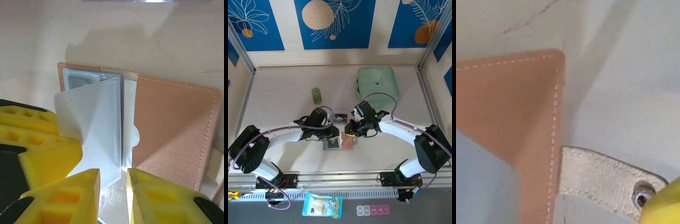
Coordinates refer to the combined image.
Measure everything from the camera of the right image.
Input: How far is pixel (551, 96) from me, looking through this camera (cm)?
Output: Approximately 17.9 cm.
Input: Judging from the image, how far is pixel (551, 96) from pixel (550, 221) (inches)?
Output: Approximately 2.5 in.
